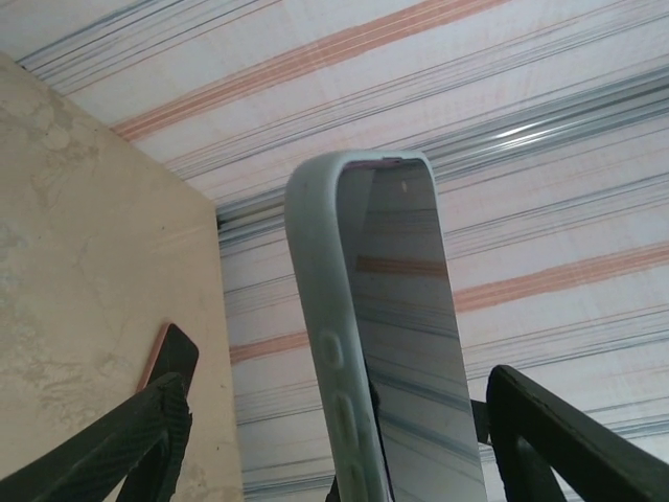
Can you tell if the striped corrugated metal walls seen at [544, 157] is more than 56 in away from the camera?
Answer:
no
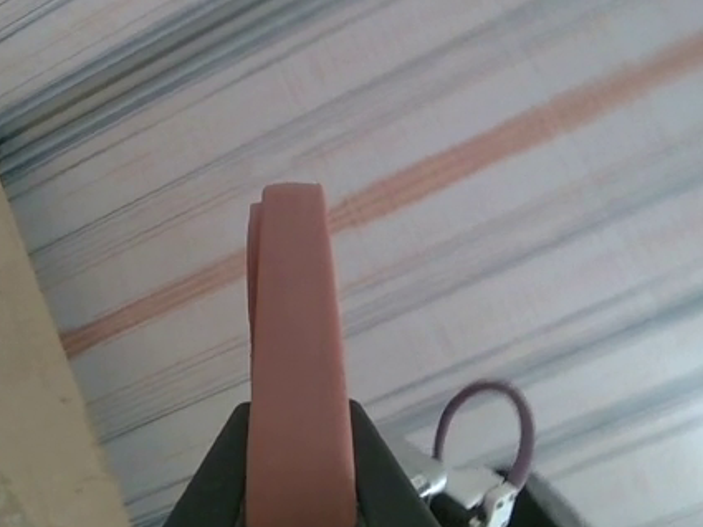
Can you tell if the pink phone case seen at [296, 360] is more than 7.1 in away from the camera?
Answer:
no
